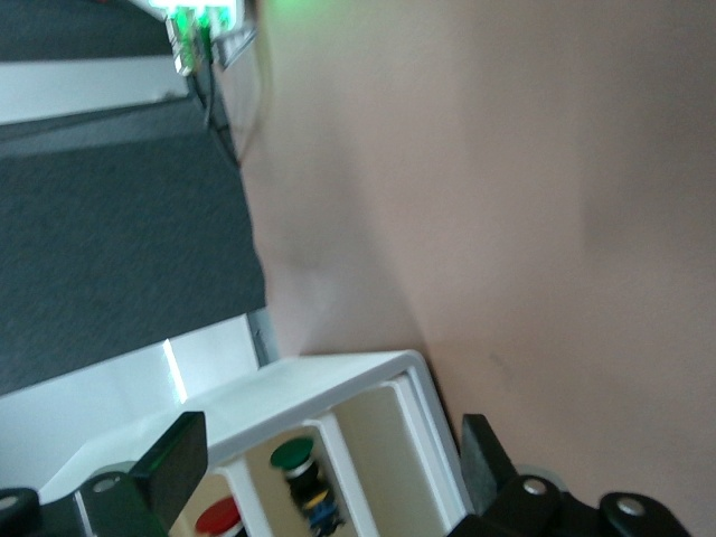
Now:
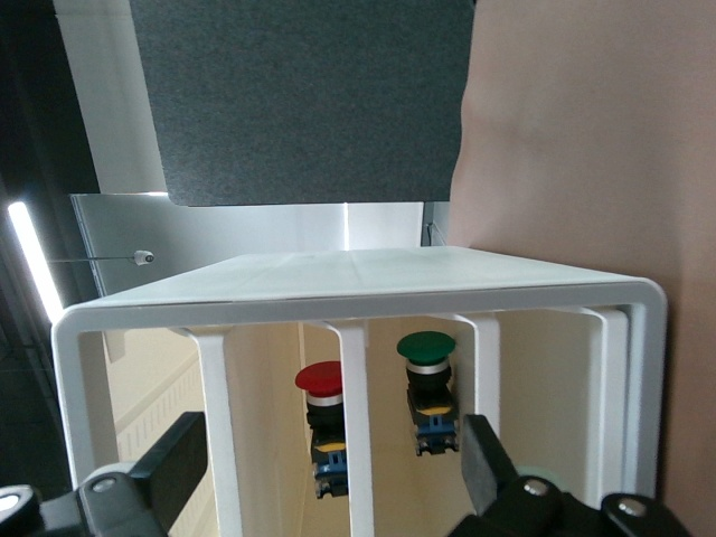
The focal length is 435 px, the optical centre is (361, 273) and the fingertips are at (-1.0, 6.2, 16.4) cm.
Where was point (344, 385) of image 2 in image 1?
[243, 510]
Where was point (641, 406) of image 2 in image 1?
[442, 445]
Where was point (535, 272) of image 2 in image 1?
[346, 369]
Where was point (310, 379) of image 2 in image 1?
[208, 523]
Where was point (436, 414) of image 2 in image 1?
[319, 502]
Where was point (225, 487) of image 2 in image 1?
out of view
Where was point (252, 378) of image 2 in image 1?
out of view
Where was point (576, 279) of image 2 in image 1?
[371, 365]
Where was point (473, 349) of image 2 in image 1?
[324, 440]
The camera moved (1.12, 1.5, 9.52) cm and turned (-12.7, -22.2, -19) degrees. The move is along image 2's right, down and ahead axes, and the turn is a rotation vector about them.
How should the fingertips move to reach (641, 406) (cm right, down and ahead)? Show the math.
Same point in image 1: (442, 445)
Lens distortion: small
With the camera's turn undone = (442, 445) rotated by (12.7, 22.2, 19) degrees = (571, 403)
Disparity in x = 571 - 641 = -70 px
Pixels from centre = 571 - 361 = 210 px
Depth = (focal length * move right - pixels from centre * move ahead) / disparity = (435 * 1.12 - 210 * 9.52) / (-70) = (487.2 - 1999.2) / (-70) = -1512 / (-70) = 21.6 cm
Right of the camera: about 14.1 cm
Down from the camera: about 6.7 cm
From the fingertips = (right, down, depth) - fingertips = (14.1, 6.7, 21.6) - (-1.0, 6.2, 16.4) = (15.1, 0.5, 5.2) cm
Is that point where the fingertips would close? no
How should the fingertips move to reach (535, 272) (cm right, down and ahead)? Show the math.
Same point in image 1: (346, 369)
Lens distortion: small
With the camera's turn undone = (346, 369) rotated by (12.7, 22.2, 19) degrees = (501, 292)
Disparity in x = 501 - 535 = -34 px
Pixels from centre = 501 - 361 = 140 px
Depth = (focal length * move right - pixels from centre * move ahead) / disparity = (435 * 1.12 - 140 * 9.52) / (-34) = (487.2 - 1332.8) / (-34) = -845.6 / (-34) = 24.9 cm
Right of the camera = (x - centre x) * depth / focal length = (535 - 361) * 24.9 / 435 = 10.0 cm
Down from the camera = (y - centre y) * depth / focal length = (272 - 273) * 24.9 / 435 = -0.1 cm
From the fingertips = (right, down, depth) - fingertips = (10.0, -0.1, 24.9) - (-1.0, 6.2, 16.4) = (11.0, -6.3, 8.5) cm
Is that point where the fingertips would close? no
